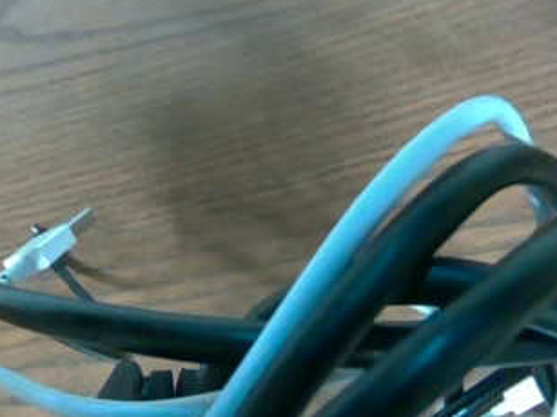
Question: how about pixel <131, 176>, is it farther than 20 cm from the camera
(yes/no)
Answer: Yes.

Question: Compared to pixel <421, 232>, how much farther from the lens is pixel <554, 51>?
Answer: ~24.7 cm.

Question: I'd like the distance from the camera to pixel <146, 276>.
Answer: ~29.4 cm.

